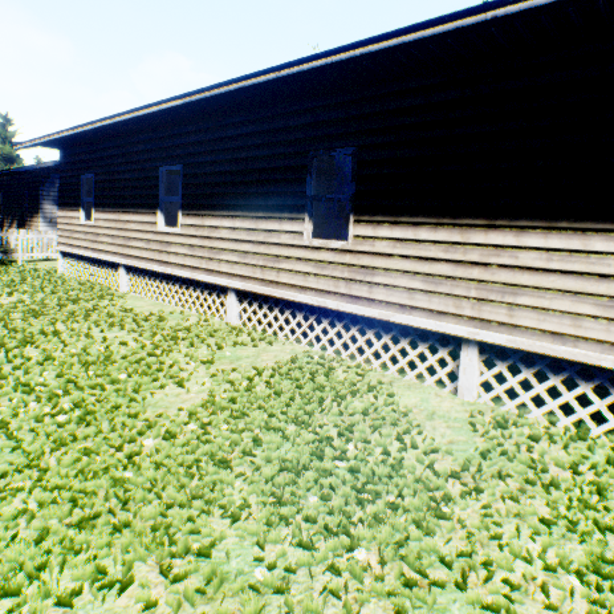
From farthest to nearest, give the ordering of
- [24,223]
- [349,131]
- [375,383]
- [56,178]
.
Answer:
[24,223], [56,178], [349,131], [375,383]

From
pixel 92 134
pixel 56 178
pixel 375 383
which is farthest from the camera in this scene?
pixel 56 178

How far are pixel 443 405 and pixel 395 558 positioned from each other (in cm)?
278

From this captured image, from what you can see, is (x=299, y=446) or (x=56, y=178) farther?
(x=56, y=178)

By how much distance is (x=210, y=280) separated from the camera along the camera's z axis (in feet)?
29.9

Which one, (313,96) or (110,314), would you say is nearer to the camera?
(313,96)

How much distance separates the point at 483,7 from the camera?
3759mm

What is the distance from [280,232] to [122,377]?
358cm

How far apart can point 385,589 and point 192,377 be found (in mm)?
3931

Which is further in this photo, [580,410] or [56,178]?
[56,178]

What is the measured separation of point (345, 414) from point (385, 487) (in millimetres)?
1471

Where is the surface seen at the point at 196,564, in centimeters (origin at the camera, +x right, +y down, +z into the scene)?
(-68, 158, 285)

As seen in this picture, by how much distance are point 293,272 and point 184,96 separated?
12.1 feet

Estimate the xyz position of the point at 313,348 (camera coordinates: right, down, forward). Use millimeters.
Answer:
(121, 677, 7565)

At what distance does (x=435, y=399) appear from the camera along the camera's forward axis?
5689 mm

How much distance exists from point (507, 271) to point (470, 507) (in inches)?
111

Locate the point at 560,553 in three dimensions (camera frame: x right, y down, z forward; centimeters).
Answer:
(176, 168, 313)

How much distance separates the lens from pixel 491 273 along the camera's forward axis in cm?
529

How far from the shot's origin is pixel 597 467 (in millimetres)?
4256

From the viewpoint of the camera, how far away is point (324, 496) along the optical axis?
11.7 ft

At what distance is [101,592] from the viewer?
106 inches

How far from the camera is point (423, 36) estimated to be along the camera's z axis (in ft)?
13.9

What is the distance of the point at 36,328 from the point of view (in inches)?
310
